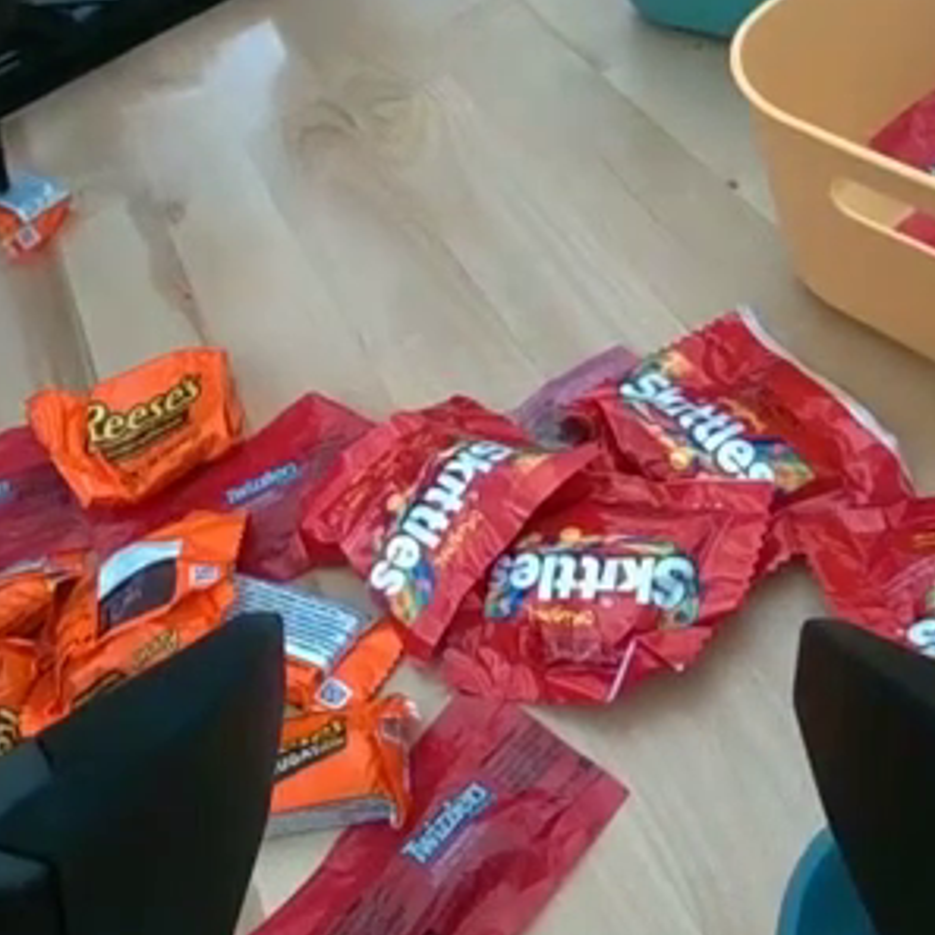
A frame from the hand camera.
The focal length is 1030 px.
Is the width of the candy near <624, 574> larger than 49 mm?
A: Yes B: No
A
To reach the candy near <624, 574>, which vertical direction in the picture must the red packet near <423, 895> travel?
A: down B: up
B
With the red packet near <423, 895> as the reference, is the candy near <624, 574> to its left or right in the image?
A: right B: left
A
